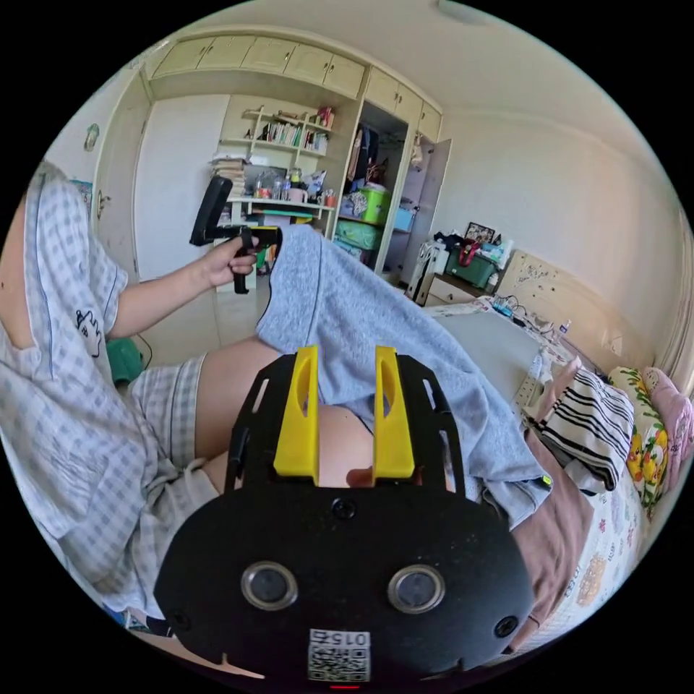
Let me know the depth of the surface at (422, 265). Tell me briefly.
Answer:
That's 8.9 ft.
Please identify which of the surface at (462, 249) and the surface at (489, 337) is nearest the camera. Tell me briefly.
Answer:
Looks like the surface at (489, 337).
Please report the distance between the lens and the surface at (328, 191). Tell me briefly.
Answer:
7.5 ft or so.
